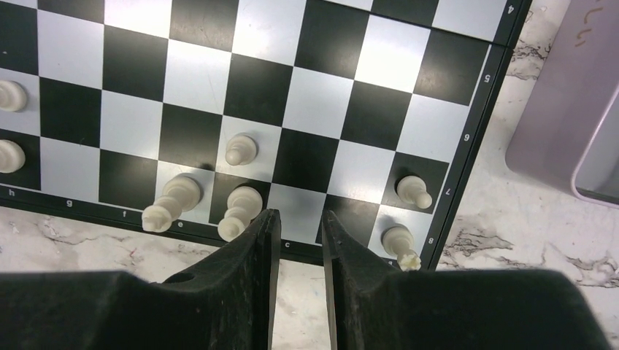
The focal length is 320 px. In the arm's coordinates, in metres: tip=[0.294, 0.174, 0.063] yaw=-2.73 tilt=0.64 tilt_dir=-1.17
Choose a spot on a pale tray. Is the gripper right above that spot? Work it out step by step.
Pale tray: pixel (562, 109)
Where the gripper would land: (301, 197)
Offset right in the image ≈ 0.133 m
Offset up in the image ≈ 0.049 m
Image right, in the arm's axes = (cos(yaw), sin(yaw)) = (cos(-2.73), sin(-2.73)) = (-0.916, -0.400)
Image up, in the arm's axes = (-sin(yaw), cos(yaw)) = (0.400, -0.916)
Move = offset right · image right + offset up · image up = 0.133 · (-0.916, -0.400) + 0.049 · (0.400, -0.916) = (-0.102, -0.098) m
Goal = tip + move = (0.294, 0.174) + (-0.102, -0.098) = (0.192, 0.076) m
Distance to move = √((-0.102)² + (-0.098)²) = 0.141 m
Lined up (within 0.02 m)? 0.141 ≥ 0.02, so no
